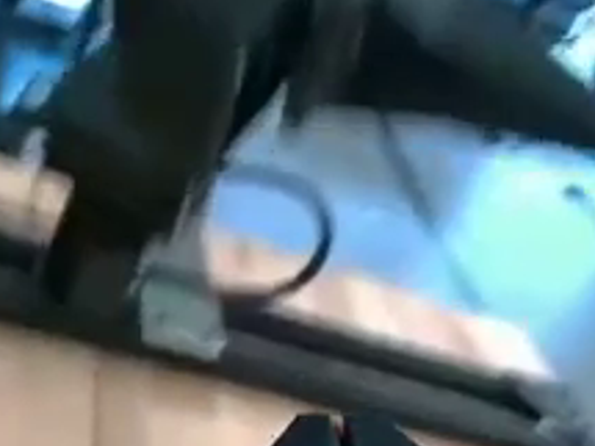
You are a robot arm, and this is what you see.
Input: Check if point (x=460, y=159) is closer to camera than point (x=186, y=311). Yes or no?
Output: no
Input: Is distance camera to point (x=435, y=228) smaller than 600 centimeters? Yes or no?
Output: yes
Input: For point (x=449, y=389) and point (x=444, y=148), which is farther from the camera?
Output: point (x=444, y=148)
Input: Camera-to-point (x=333, y=386) range (cm)? Roughly is fine. Digits only.
Output: 57
Input: depth from camera for point (x=269, y=411)
Answer in cm. Roughly is fine. Digits only.
Output: 54
Input: Distance from point (x=186, y=311) to point (x=460, y=159) (cm)? Roughly is fine. Digits only.
Output: 363
